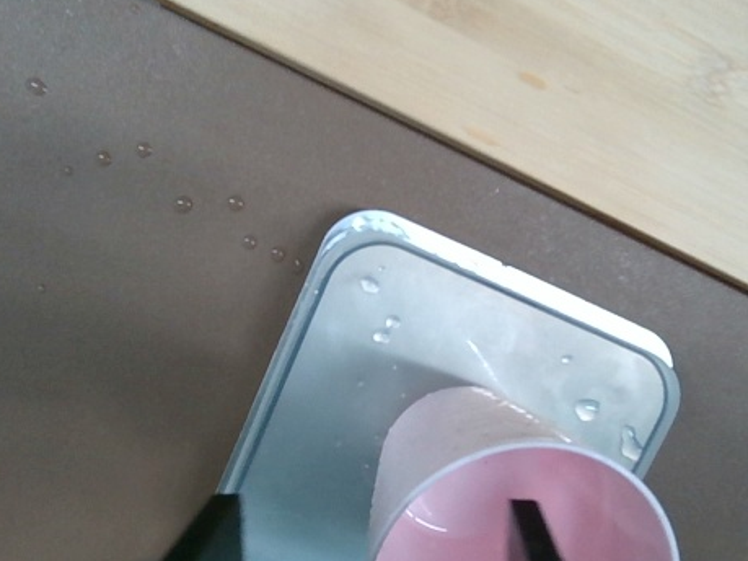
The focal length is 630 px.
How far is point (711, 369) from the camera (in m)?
0.274
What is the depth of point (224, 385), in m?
0.255
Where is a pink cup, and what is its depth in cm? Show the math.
Pixel: (465, 452)
Opposite edges: (370, 540), (673, 540)
Span in pixels = 673 - 370 = 303 px
Actual span ≈ 7.4 cm
Depth = focal length · actual span / span in pixels = 630 · 7.4 / 303 = 15.4 cm
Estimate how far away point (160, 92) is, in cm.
23.5
